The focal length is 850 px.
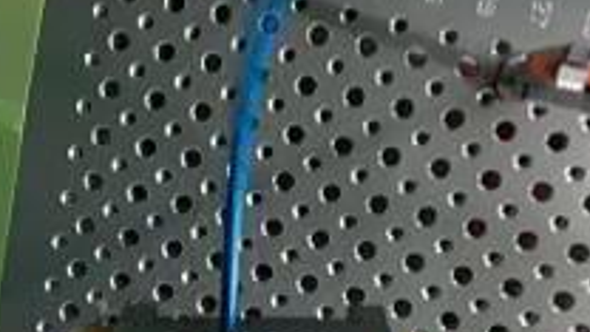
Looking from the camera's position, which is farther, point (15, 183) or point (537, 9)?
point (15, 183)

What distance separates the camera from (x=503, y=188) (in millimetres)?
345

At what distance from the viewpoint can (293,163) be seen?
352 millimetres

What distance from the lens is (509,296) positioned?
35.1 cm

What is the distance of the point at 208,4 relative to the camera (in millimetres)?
350

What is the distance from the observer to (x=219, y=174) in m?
0.356

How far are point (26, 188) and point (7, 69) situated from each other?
5.1 cm

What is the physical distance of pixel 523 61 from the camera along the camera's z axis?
1.105 feet

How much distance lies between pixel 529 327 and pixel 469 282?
0.030m

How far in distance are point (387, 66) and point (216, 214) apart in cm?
9.2

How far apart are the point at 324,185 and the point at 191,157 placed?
58 mm

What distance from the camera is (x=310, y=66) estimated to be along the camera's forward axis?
0.348 metres

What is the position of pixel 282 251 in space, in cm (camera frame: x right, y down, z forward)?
(-0.5, 3.6, 35.7)

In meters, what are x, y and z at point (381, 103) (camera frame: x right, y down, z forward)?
(0.034, -0.025, 0.346)

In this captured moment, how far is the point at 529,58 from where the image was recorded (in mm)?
336
